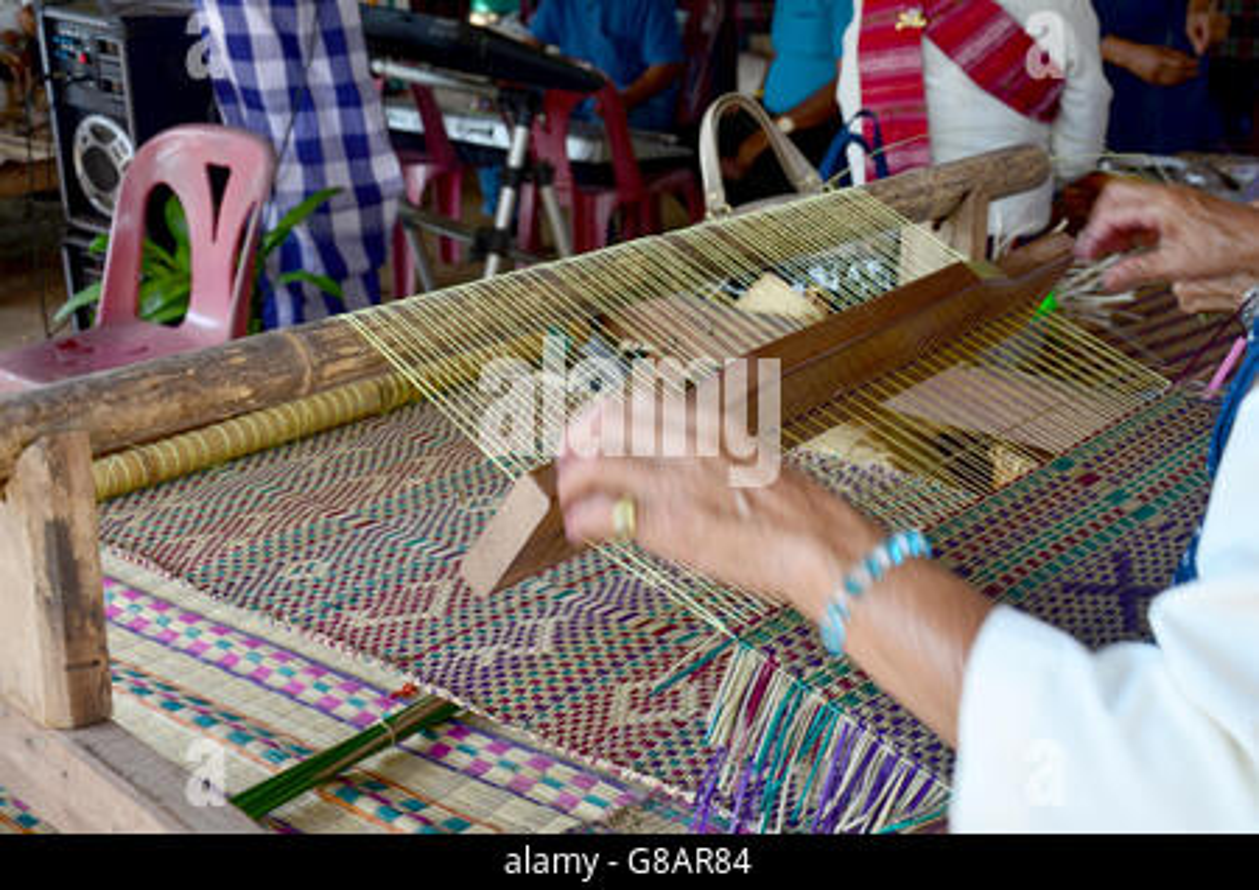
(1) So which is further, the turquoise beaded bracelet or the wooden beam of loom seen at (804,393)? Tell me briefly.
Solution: The wooden beam of loom lies farther out.
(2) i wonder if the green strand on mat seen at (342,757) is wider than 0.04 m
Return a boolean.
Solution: false
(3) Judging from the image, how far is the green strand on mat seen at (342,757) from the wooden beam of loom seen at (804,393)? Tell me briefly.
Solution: Close to 0.4 m.
